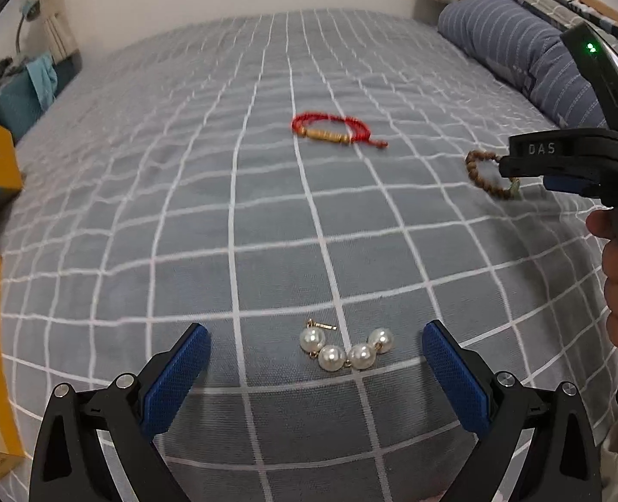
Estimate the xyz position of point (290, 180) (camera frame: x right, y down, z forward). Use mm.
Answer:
(-13, -49, 178)

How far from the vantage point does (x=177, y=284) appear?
132 millimetres

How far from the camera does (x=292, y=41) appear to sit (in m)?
0.529

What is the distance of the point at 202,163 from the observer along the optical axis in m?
0.197

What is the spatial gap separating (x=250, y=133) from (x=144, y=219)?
0.411ft

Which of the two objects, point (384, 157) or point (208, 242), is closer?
point (208, 242)

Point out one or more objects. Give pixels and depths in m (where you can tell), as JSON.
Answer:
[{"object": "grey checked bedspread", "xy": [230, 213], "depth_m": 0.160}, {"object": "red cord bracelet", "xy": [333, 129]}]

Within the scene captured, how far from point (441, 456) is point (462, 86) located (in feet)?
1.871

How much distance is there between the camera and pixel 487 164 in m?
0.202

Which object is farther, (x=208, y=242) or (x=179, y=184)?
(x=179, y=184)

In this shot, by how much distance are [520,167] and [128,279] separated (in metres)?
0.277

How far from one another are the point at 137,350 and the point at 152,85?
1.802 feet

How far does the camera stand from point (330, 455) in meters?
0.086

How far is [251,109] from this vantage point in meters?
0.266

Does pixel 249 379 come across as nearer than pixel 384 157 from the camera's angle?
Yes

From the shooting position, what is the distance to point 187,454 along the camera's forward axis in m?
0.084

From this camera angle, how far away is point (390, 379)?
105 mm

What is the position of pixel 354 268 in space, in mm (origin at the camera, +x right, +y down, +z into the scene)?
(24, 9, 137)
